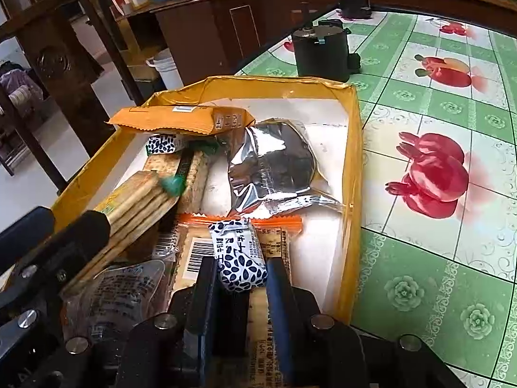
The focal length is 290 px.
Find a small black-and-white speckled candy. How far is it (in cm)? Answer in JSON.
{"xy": [238, 261], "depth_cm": 11.9}
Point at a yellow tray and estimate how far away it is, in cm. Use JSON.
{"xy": [355, 165], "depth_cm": 14.0}
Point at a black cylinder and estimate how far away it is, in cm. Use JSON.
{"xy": [322, 51], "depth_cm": 25.2}
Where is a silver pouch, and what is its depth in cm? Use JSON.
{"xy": [272, 165], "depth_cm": 17.6}
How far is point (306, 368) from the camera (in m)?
0.062
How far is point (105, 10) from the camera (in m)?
1.591
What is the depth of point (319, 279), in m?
0.146
